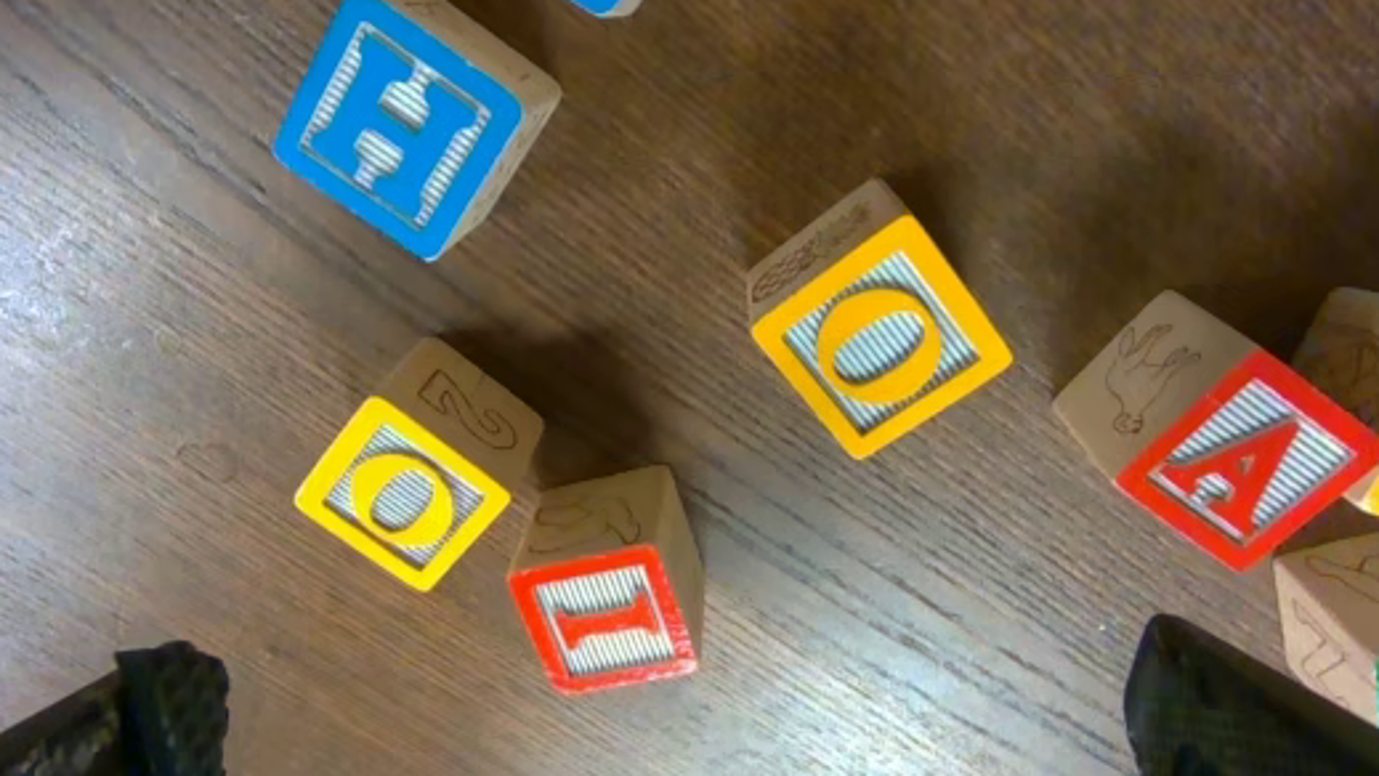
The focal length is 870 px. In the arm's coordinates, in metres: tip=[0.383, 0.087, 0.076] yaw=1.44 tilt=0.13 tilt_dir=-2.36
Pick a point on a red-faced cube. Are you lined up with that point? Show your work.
Red-faced cube: at (604, 578)
Going straight down, the gripper lands at: (689, 396)
Offset right in the image ≈ -0.013 m
Offset up in the image ≈ -0.024 m
Image right, in the arm's axes = (cos(yaw), sin(yaw)) = (cos(1.44), sin(1.44)) = (0.130, 0.991)
Image up, in the arm's axes = (-sin(yaw), cos(yaw)) = (-0.991, 0.130)
Move = offset right × image right + offset up × image up = -0.013 × (0.130, 0.991) + (-0.024) × (-0.991, 0.130) = (0.022, -0.016) m
Goal = tip + move = (0.383, 0.087) + (0.022, -0.016) = (0.405, 0.071) m
Length of the move = √(0.022² + (-0.016)²) = 0.027 m
Lined up (within 0.02 m)? 0.027 ≥ 0.02, so no
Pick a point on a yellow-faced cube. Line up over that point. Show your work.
Yellow-faced cube: at (875, 336)
Going straight down, the gripper lands at: (689, 396)
Offset right in the image ≈ 0.030 m
Offset up in the image ≈ 0.025 m
Image right, in the arm's axes = (cos(yaw), sin(yaw)) = (cos(1.44), sin(1.44)) = (0.130, 0.991)
Image up, in the arm's axes = (-sin(yaw), cos(yaw)) = (-0.991, 0.130)
Move = offset right × image right + offset up × image up = 0.030 × (0.130, 0.991) + 0.025 × (-0.991, 0.130) = (-0.021, 0.033) m
Goal = tip + move = (0.383, 0.087) + (-0.021, 0.033) = (0.362, 0.120) m
Length of the move = √((-0.021)² + 0.033²) = 0.039 m
Lined up already (within 0.02 m)? 0.039 ≥ 0.02, so no
